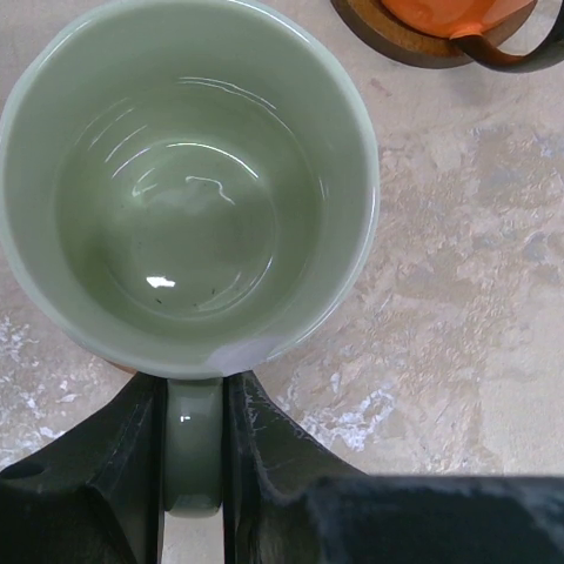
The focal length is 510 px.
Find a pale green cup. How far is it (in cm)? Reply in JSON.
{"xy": [186, 187], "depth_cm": 15.0}
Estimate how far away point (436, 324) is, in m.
0.23
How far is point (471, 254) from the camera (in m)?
0.24
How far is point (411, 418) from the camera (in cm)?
22.9
